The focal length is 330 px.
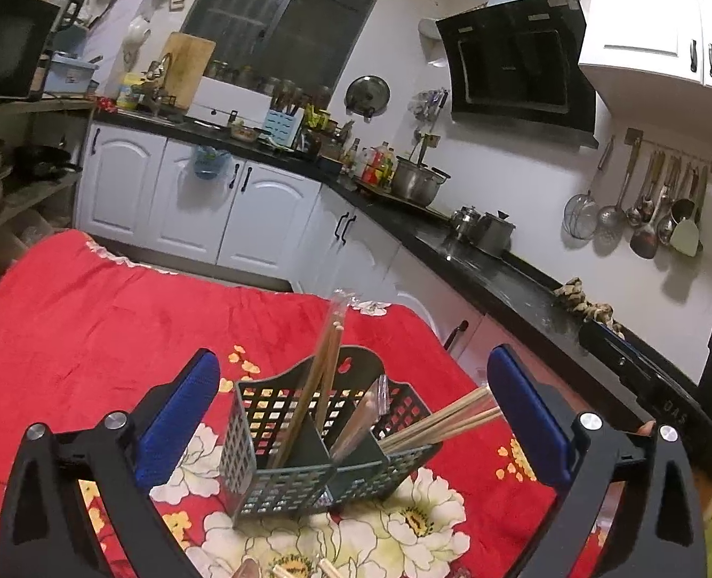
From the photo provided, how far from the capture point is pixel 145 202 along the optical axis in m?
1.330

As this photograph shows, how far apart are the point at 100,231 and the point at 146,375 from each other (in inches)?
59.38

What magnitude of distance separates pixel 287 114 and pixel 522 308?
1.862 m

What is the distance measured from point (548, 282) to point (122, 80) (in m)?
2.420

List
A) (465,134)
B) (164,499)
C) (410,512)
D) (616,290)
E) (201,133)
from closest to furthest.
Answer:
1. (164,499)
2. (410,512)
3. (616,290)
4. (201,133)
5. (465,134)

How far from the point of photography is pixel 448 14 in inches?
70.10

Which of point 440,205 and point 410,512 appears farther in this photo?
point 440,205

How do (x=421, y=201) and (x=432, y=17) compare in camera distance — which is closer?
(x=421, y=201)

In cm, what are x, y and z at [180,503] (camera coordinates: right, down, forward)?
(-14.8, 18.9, 20.8)

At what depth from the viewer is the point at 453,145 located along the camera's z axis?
64.37 inches

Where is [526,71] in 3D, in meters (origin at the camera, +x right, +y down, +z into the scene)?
(0.705, -0.863, 0.983)

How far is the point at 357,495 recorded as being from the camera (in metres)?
0.278

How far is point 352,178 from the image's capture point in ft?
6.006

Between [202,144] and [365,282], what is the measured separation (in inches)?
39.36

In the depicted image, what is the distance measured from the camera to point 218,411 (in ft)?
1.049

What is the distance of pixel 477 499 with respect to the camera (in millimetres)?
333

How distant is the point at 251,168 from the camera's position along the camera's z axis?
4.759 ft
